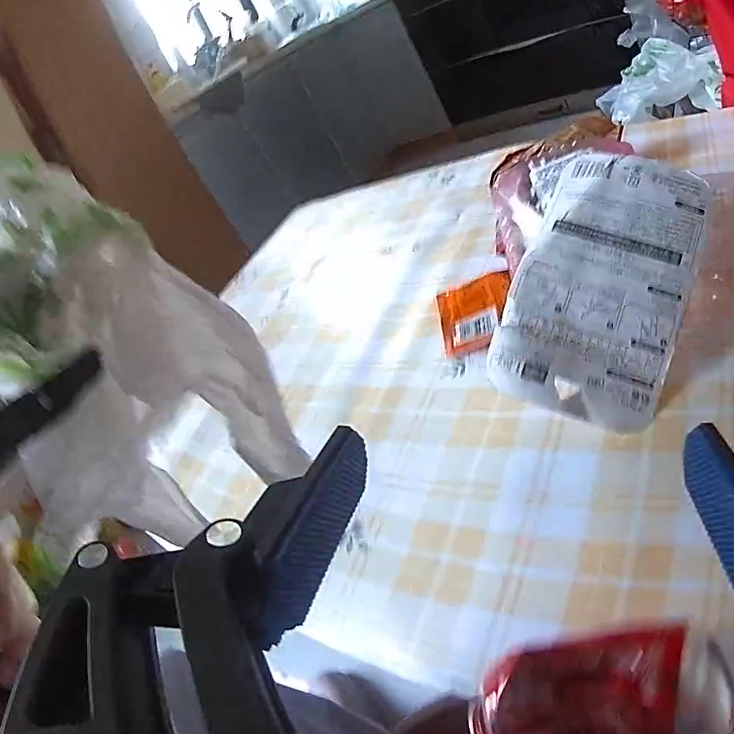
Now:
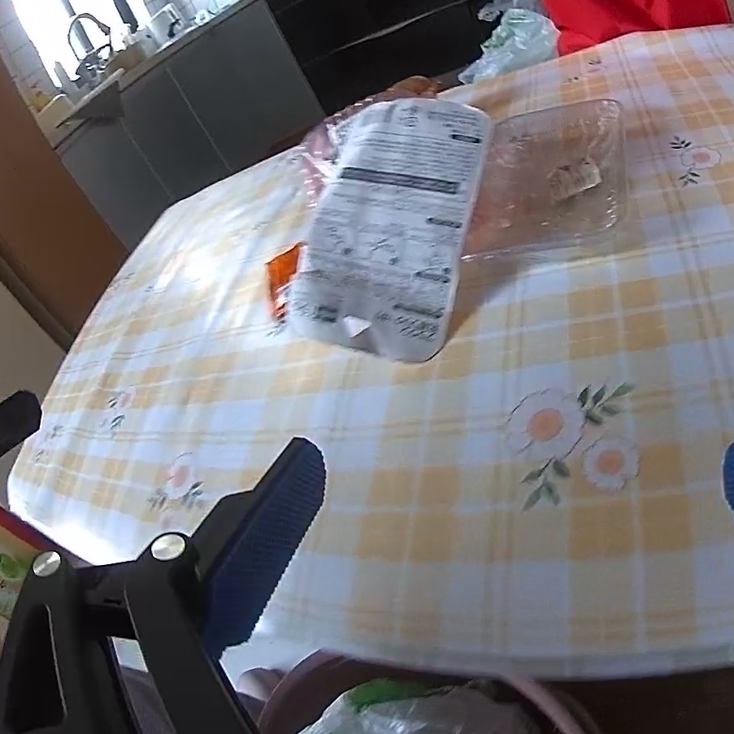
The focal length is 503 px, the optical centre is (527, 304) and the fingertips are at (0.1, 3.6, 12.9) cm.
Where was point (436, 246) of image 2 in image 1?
[655, 316]
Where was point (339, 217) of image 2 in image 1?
[551, 272]
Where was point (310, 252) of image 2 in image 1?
[516, 305]
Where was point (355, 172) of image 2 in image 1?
[571, 227]
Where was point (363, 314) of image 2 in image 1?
[574, 376]
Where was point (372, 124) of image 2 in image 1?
[589, 177]
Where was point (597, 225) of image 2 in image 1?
out of view
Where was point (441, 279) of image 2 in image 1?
[657, 349]
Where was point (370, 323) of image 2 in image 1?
[581, 386]
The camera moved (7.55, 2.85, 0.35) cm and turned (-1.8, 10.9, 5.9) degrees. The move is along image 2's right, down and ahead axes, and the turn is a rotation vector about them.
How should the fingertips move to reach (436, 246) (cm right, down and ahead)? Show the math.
Same point in image 1: (655, 316)
Lens distortion: small
Corrected for the turn = (655, 316) rotated by (1.8, -10.9, -5.9) degrees = (557, 292)
Disparity in x = 557 - 436 = 121 px
Pixels from centre = 557 - 527 = 30 px
Depth = (focal length × move right - pixels from centre × move ahead) / disparity = (503 × 7.55 - 30 × 0.35) / 121 = (3797.65 - 10.5) / 121 = 3787.15 / 121 = 31.3 cm
Right of the camera = (x - centre x) × depth / focal length = (436 - 527) × 31.3 / 503 = -5.7 cm
Down from the camera = (y - centre y) × depth / focal length = (246 - 304) × 31.3 / 503 = -3.6 cm
From the fingertips = (right, down, depth) - fingertips = (-5.7, -3.6, 31.3) - (0.1, 3.6, 12.9) = (-5.8, -7.2, 18.4) cm
Between the fingers? no
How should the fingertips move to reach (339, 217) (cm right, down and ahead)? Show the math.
Same point in image 1: (551, 272)
Lens distortion: too large to triangulate
Depth by eye ≈ 30.9 cm
Right of the camera ≈ -12.3 cm
Down from the camera ≈ -5.7 cm
From the fingertips = (right, down, depth) - fingertips = (-12.3, -5.7, 30.9) - (0.1, 3.6, 12.9) = (-12.4, -9.3, 18.0) cm
Between the fingers? no
